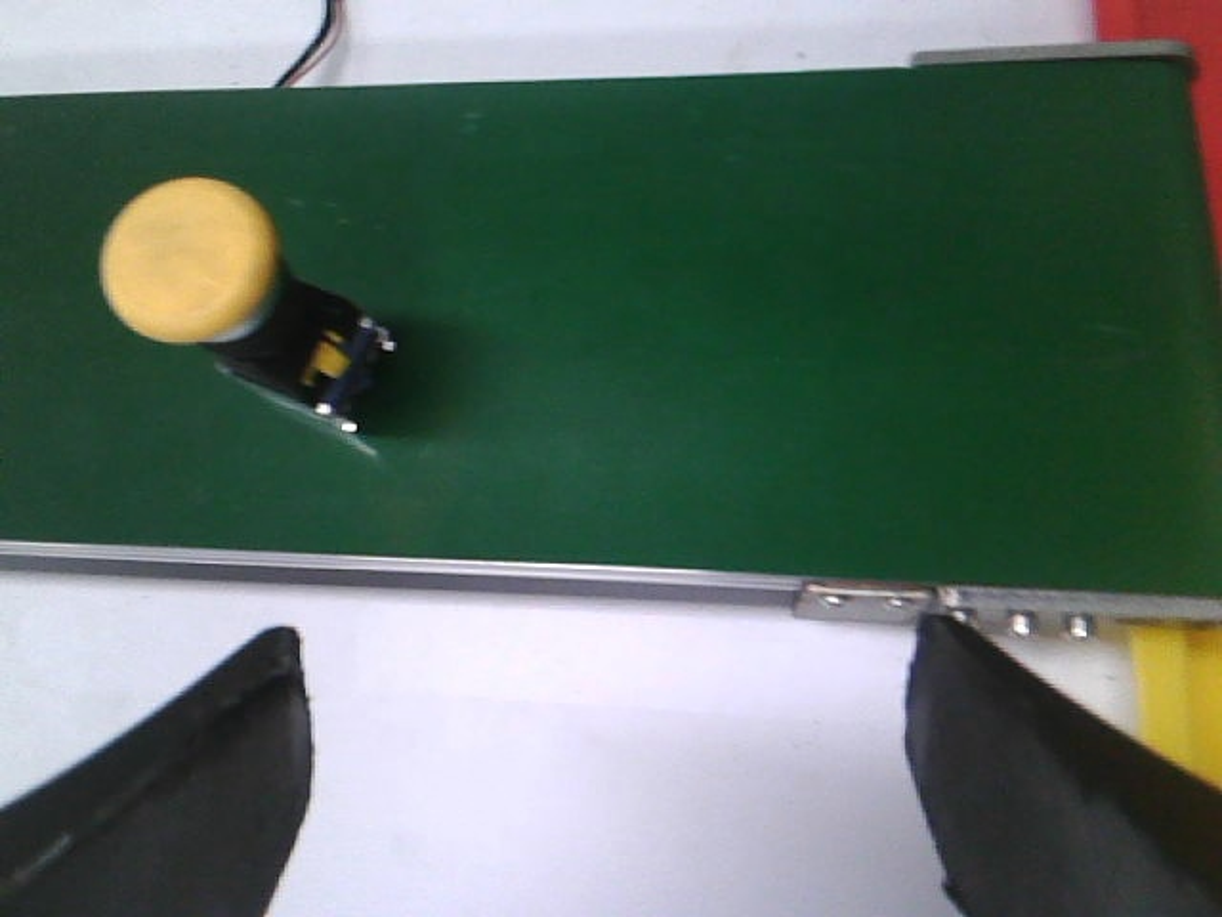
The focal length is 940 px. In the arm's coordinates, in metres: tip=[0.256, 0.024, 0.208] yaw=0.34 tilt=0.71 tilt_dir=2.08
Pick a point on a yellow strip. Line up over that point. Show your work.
Yellow strip: pixel (1175, 690)
Spot straight below the gripper: (719, 735)
Gap right in the image ≈ 0.126 m
Gap up in the image ≈ 0.008 m
Image right, in the arm's axes = (cos(yaw), sin(yaw)) = (cos(0.34), sin(0.34)) = (0.943, 0.333)
Image up, in the arm's axes = (-sin(yaw), cos(yaw)) = (-0.333, 0.943)
Move = gap right × image right + gap up × image up = 0.126 × (0.943, 0.333) + 0.008 × (-0.333, 0.943) = (0.116, 0.050) m
New position = tip + move = (0.256, 0.024) + (0.116, 0.050) = (0.372, 0.074) m
Distance to move = √(0.116² + 0.050²) = 0.126 m
Already lined up (within 0.02 m)? 0.126 ≥ 0.02, so no
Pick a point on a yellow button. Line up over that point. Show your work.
Yellow button: pixel (231, 287)
Spot straight below the gripper: (719, 735)
Gap right in the image ≈ -0.084 m
Gap up in the image ≈ 0.085 m
Image right, in the arm's axes = (cos(yaw), sin(yaw)) = (cos(0.34), sin(0.34)) = (0.943, 0.333)
Image up, in the arm's axes = (-sin(yaw), cos(yaw)) = (-0.333, 0.943)
Move = gap right × image right + gap up × image up = -0.084 × (0.943, 0.333) + 0.085 × (-0.333, 0.943) = (-0.108, 0.052) m
New position = tip + move = (0.256, 0.024) + (-0.108, 0.052) = (0.148, 0.076) m
Distance to move = √((-0.108)² + 0.052²) = 0.120 m
Already lined up (within 0.02 m)? 0.120 ≥ 0.02, so no
